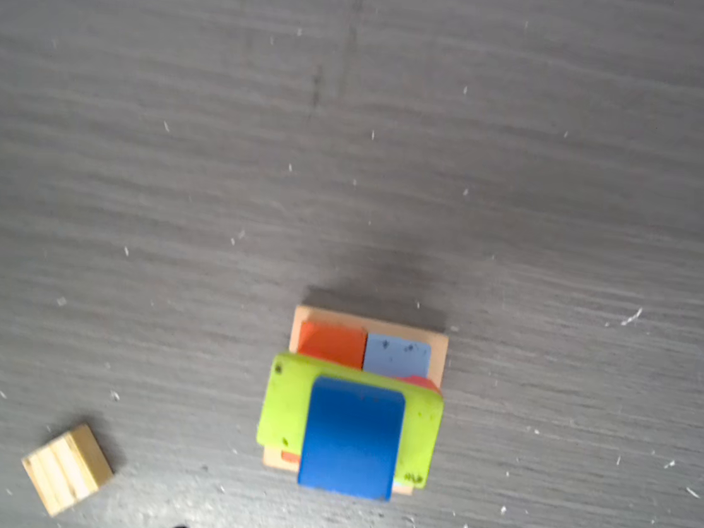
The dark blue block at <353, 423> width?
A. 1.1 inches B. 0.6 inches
A. 1.1 inches
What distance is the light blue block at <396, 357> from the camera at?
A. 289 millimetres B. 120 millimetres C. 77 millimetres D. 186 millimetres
D. 186 millimetres
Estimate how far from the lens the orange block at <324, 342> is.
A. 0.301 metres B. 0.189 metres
B. 0.189 metres
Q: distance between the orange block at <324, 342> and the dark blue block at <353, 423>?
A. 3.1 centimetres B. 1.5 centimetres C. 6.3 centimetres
C. 6.3 centimetres
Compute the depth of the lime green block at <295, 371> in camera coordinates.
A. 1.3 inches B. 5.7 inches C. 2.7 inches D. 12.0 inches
B. 5.7 inches
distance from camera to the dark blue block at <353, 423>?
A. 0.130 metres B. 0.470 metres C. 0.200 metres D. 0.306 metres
A. 0.130 metres
